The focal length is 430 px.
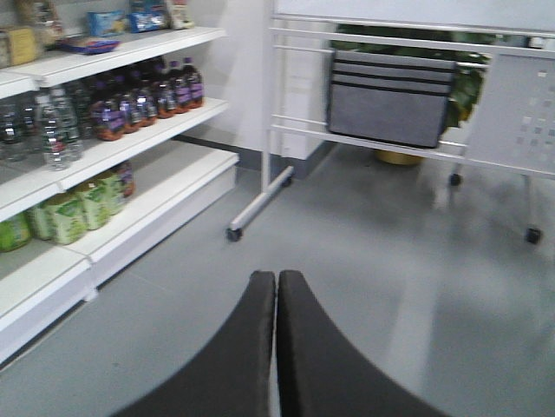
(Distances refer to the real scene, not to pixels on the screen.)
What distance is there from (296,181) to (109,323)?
1138mm

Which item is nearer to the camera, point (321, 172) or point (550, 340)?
point (550, 340)

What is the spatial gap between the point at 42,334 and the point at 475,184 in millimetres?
1964

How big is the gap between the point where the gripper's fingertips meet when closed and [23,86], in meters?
1.192

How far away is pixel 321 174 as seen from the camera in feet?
7.350

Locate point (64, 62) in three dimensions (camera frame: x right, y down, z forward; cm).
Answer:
(-60.2, -37.8, 122.9)

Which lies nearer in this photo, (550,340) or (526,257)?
(550,340)

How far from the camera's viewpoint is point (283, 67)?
6.376 ft

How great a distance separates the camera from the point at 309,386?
0.066 m

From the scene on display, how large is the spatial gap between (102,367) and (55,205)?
498mm

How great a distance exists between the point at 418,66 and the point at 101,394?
1304 mm

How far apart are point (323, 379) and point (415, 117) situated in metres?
1.478

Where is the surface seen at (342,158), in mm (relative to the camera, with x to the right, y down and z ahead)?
(365, -209, 2404)

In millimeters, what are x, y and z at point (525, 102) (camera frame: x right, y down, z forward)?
(752, -282, 1312)

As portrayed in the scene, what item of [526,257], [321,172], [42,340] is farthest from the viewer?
[321,172]

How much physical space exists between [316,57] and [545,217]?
1227 mm

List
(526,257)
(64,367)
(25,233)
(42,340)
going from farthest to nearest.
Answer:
1. (526,257)
2. (25,233)
3. (42,340)
4. (64,367)

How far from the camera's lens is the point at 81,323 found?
1306 millimetres

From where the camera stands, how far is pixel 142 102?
1.569m

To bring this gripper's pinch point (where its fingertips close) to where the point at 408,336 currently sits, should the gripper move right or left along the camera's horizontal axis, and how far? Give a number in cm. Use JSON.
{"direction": "right", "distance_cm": 39.5}

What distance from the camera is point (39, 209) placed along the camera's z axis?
1319 millimetres

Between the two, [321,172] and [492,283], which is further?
[321,172]

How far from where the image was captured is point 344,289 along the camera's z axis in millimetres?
1469

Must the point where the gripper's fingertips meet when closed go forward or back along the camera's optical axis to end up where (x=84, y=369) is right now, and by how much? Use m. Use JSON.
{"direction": "forward", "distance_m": 1.041}

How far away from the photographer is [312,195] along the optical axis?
6.685 ft

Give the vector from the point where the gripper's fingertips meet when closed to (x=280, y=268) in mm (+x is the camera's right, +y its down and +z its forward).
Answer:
(13, 235, 1441)

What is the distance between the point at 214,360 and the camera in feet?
0.243
